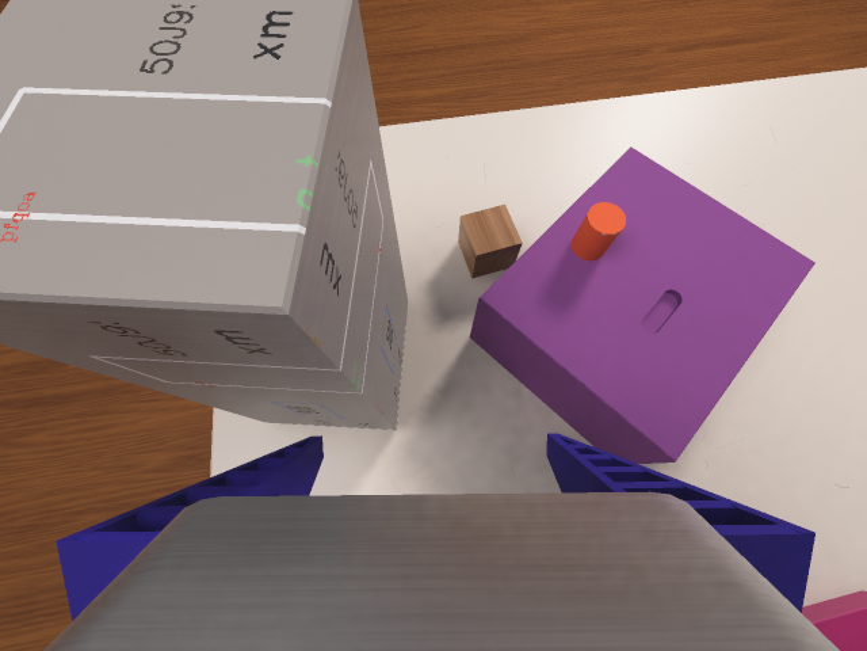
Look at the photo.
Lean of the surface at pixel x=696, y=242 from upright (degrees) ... 90 degrees
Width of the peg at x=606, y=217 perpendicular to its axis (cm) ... 1.5 cm
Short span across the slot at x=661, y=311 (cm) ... 0.8 cm
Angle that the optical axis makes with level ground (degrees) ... 69 degrees
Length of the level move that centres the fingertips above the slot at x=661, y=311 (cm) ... 11.1 cm
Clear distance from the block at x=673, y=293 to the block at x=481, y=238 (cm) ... 1.0 cm
